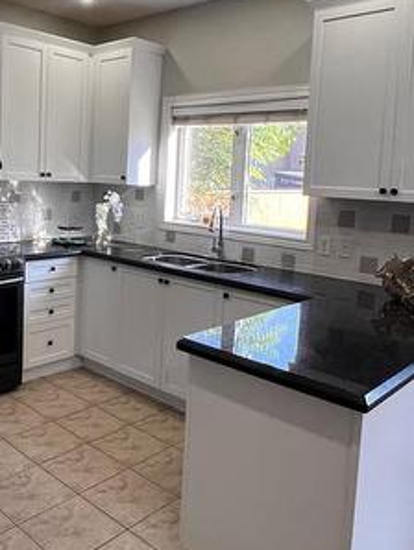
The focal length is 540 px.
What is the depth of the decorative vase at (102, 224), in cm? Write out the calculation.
Endpoints: (101, 202), (103, 245)
Physical span ≈ 34.2 cm
Apparent span = √((103 - 101)² + (245 - 202)²) = 43 px
Depth = focal length · physical span / apparent span = 540 · 34.2 / 43 = 429.5 cm
